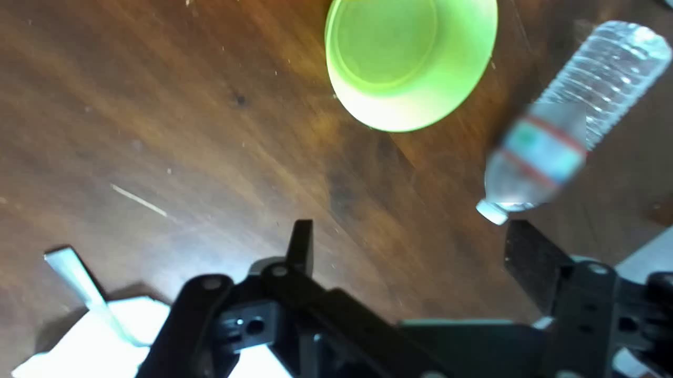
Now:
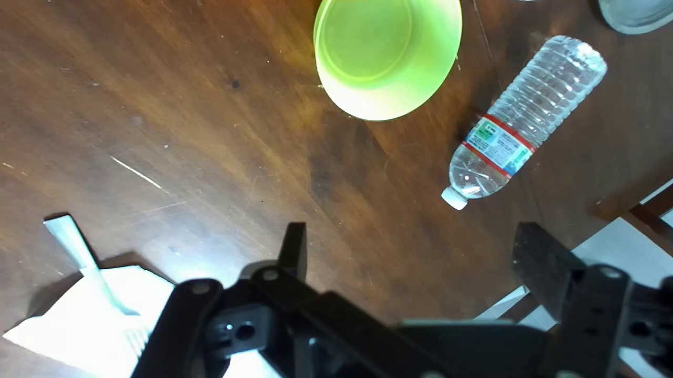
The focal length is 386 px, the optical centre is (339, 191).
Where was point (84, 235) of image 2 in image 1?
[88, 268]
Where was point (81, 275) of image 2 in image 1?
[87, 309]
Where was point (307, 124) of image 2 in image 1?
[323, 138]
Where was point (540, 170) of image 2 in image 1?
[591, 175]
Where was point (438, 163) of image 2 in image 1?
[472, 173]
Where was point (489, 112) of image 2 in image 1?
[529, 114]
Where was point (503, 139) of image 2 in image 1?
[547, 143]
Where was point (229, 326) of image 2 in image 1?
on the gripper
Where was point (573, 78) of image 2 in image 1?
[630, 68]
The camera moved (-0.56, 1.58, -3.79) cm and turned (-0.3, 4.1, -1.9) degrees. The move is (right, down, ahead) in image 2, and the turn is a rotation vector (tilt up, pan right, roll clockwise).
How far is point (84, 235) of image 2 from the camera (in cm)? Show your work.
Match in image 1: (88, 268)
Lens distortion: small
Corrected for the turn = (88, 268) rotated by (0.3, -4.1, 1.9) degrees = (44, 261)
Parallax in x = 44 - 84 = -40 px
Pixels from centre = 44 - 339 = -295 px
Depth = (focal length · move right - pixels from centre · move ahead) / parallax = (386 · (-0.56) - (-295) · (-3.79)) / (-40) = (-216.16 - 1118.05) / (-40) = -1334.21 / (-40) = 33.4 cm
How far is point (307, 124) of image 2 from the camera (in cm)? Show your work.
Match in image 1: (323, 138)
Lens distortion: small
Corrected for the turn = (323, 138) rotated by (0.3, -4.1, 1.9) degrees = (297, 135)
Parallax in y = 135 - 124 = 11 px
Pixels from centre = 135 - 191 = -56 px
Depth = (focal length · move down - pixels from centre · move ahead) / parallax = (386 · 1.58 - (-56) · (-3.79)) / 11 = (609.88 - 212.24) / 11 = 397.64 / 11 = 36.1 cm
